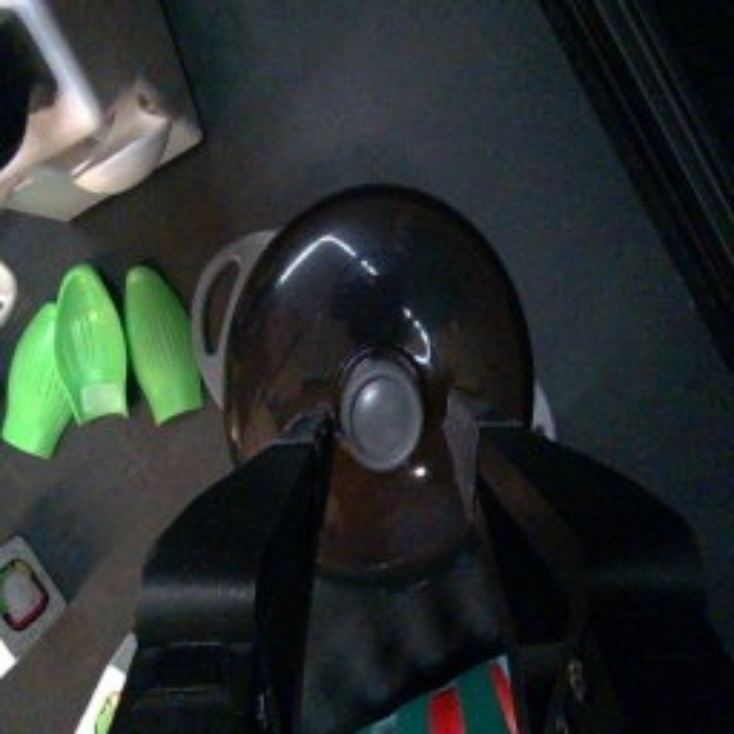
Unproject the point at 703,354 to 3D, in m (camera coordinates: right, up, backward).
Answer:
(0.176, 0.006, -0.232)

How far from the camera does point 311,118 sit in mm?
225

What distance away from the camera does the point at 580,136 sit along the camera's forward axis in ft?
0.737

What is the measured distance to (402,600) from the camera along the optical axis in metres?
0.242

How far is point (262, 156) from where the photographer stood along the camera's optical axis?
0.227 m

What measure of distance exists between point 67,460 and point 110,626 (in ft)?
0.233

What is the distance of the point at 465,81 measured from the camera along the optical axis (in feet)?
0.732

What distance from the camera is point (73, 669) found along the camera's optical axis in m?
0.242

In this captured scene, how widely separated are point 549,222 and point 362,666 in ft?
0.663

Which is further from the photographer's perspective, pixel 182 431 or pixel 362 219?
pixel 182 431

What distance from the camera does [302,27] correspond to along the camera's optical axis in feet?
0.729

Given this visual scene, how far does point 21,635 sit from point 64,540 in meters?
0.036

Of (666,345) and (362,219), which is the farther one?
(666,345)

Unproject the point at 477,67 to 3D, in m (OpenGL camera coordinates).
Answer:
(0.055, 0.112, -0.223)

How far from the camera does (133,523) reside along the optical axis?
0.235 metres

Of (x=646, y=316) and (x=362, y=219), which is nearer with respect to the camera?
(x=362, y=219)

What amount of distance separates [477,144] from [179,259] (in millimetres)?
157
